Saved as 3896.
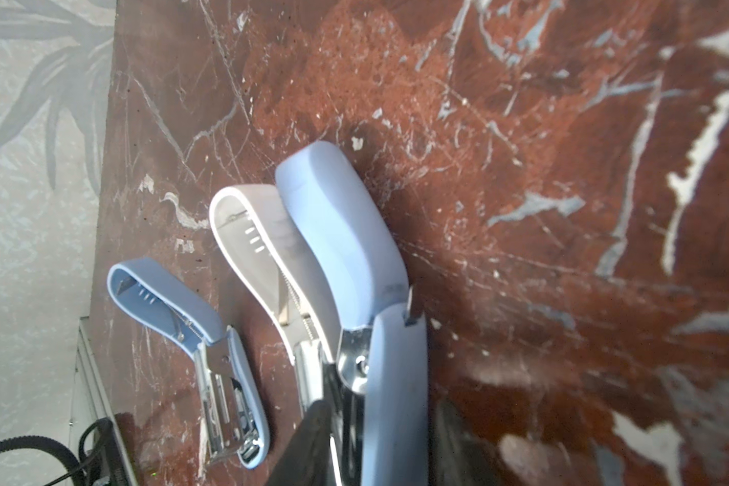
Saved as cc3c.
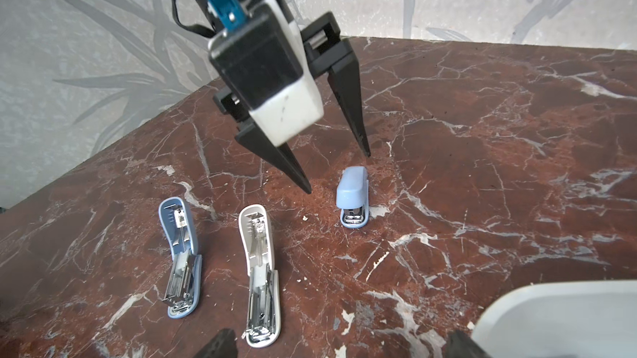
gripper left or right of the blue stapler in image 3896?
Right

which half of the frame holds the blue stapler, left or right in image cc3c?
Left

